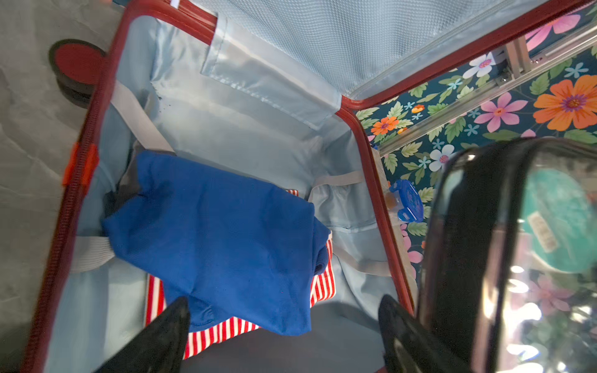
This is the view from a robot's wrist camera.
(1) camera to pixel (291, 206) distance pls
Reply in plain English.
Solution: Maybe 314 mm.
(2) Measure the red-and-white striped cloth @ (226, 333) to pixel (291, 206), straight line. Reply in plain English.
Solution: It comes to 169 mm.
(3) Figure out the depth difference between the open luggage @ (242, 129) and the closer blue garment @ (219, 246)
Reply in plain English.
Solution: The open luggage @ (242, 129) sits 157 mm further back.
